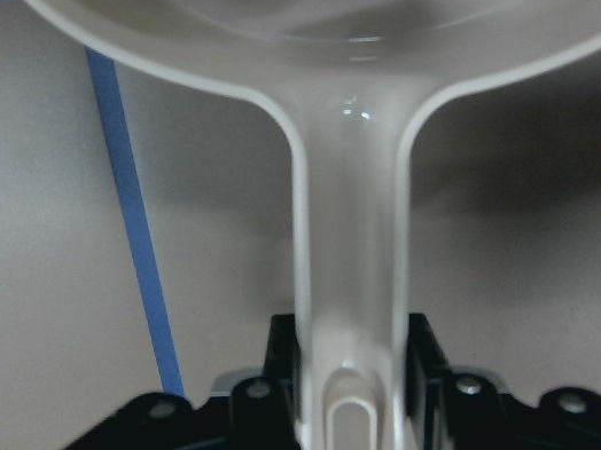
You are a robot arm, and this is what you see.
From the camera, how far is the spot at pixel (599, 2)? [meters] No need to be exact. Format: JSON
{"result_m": 0.15}
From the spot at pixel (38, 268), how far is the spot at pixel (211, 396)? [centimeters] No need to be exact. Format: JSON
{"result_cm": 15}
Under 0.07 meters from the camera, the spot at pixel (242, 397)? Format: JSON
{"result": false}
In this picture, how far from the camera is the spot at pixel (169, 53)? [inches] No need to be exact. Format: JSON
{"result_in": 6}
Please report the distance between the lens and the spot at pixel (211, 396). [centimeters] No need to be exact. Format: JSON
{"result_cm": 11}
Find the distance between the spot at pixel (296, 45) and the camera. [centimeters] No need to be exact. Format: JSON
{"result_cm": 19}
